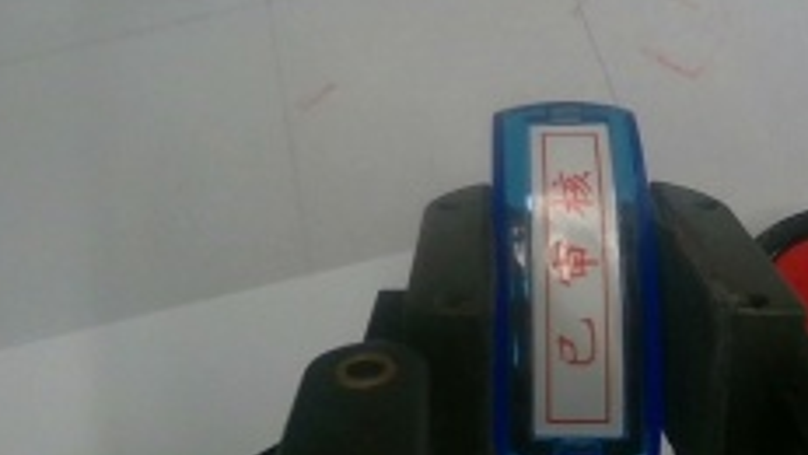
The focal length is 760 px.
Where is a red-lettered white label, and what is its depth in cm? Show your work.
Pixel: (571, 187)
Opposite edges: (575, 127), (579, 435)
Span in the image = sqrt((579 - 575)^2 + (435 - 127)^2) = 308 px
True span ≈ 3.7 cm
Depth = focal length * true span / span in the image = 760 * 3.7 / 308 = 9.1 cm
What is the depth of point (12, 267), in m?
0.201
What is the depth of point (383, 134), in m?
0.213
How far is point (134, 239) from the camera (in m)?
0.203
